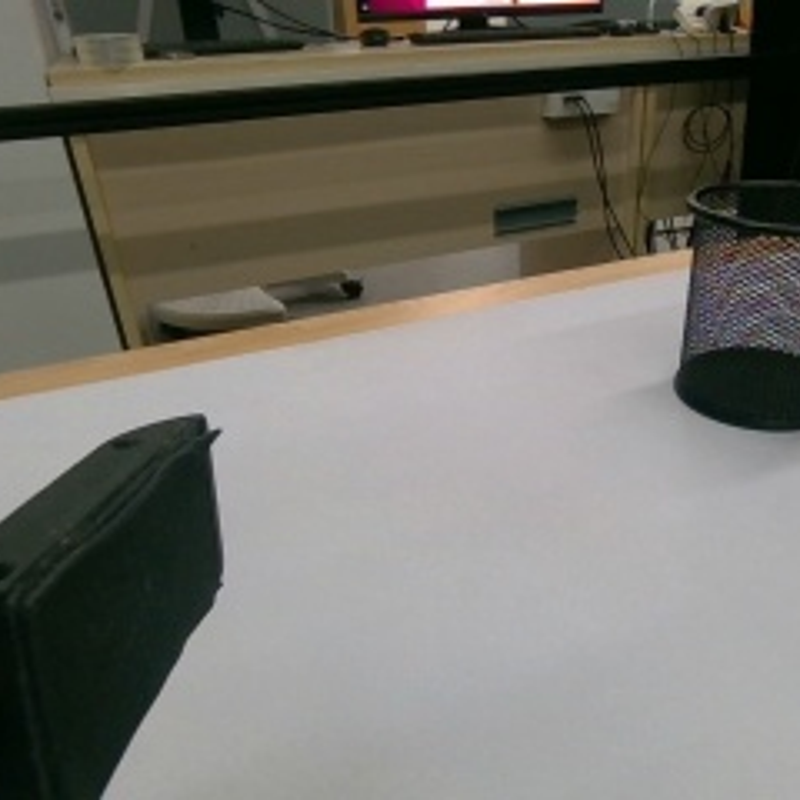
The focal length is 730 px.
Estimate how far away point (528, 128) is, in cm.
153.9
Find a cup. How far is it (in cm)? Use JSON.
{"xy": [785, 238], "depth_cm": 29.7}
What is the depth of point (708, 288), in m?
0.336
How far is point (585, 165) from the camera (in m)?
1.627
